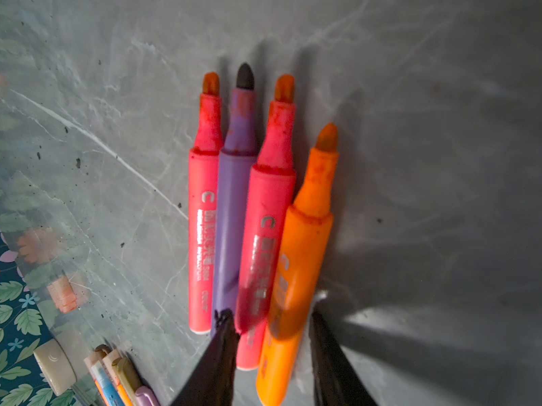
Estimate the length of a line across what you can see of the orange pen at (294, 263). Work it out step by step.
True size: about 1.4 cm
Endpoints: (278, 260), (320, 269)
Size in the image = sqrt((320 - 278)^2 + (269 - 260)^2) = 43 px
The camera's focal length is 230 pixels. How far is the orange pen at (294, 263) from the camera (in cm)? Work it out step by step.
Depth = focal length * true size / size in the image = 230 * 1.4 / 43 = 7.5 cm
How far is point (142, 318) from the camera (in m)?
0.194
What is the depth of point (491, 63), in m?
0.049
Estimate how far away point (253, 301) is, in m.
0.085
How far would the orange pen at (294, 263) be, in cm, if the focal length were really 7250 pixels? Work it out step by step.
Depth = focal length * true size / size in the image = 7250 * 1.4 / 43 = 236.0 cm
